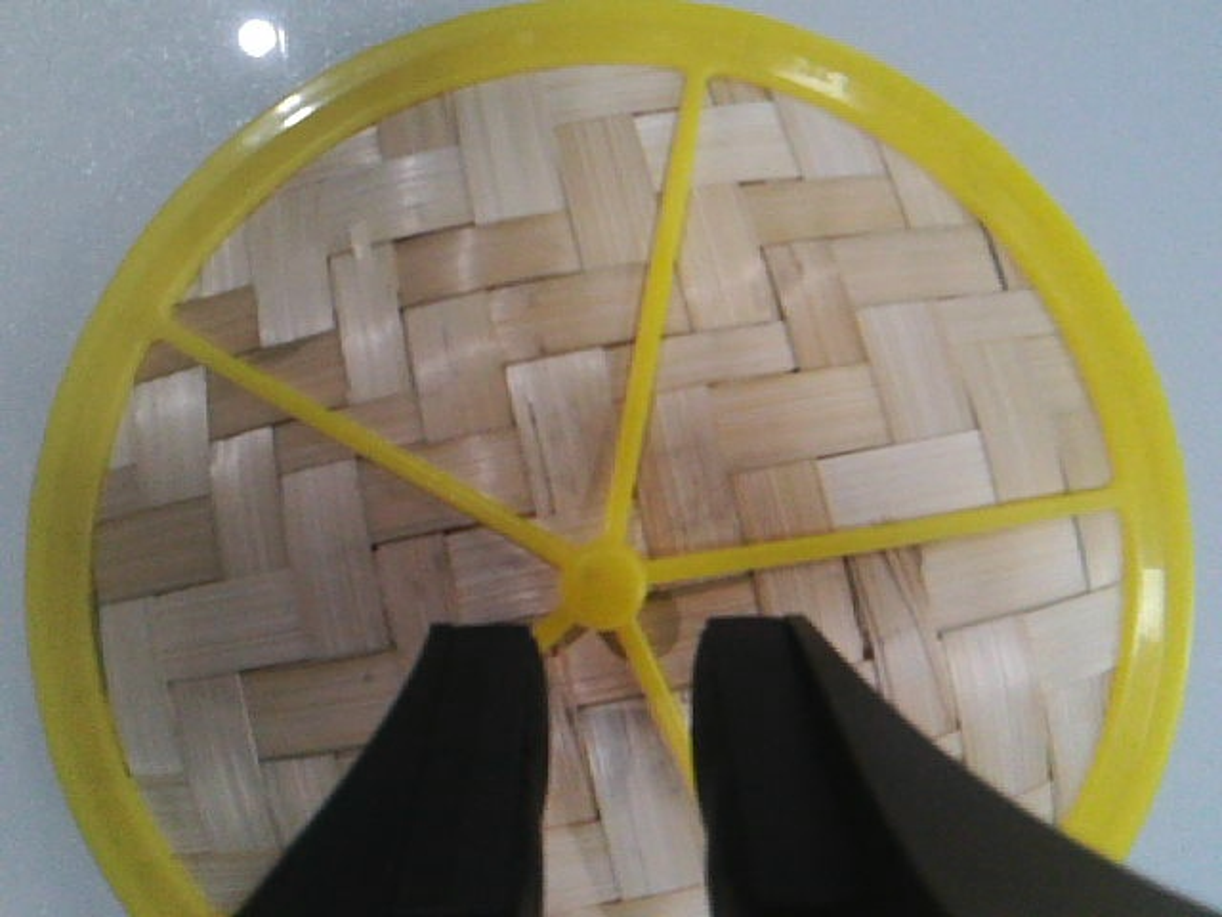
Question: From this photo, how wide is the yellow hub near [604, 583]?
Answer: 1.4 centimetres

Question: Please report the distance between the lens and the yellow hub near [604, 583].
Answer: 15.6 centimetres

